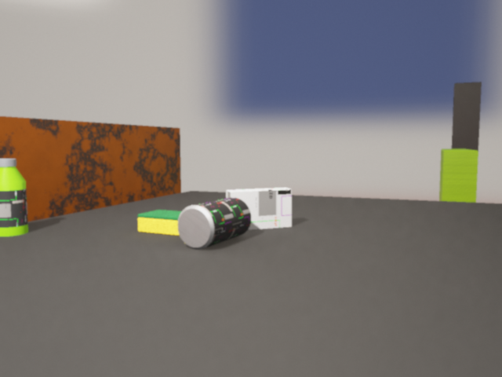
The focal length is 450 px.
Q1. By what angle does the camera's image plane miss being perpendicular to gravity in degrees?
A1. 84

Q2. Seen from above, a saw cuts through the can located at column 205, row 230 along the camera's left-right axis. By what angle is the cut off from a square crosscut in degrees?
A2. 28

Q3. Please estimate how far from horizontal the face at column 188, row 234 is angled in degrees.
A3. 90

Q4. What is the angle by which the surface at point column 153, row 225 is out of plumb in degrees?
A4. 0

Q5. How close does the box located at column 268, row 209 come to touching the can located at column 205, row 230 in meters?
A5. 0.026

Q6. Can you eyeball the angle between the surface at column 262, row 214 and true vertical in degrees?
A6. 0

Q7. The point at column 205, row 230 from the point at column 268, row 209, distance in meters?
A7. 0.204

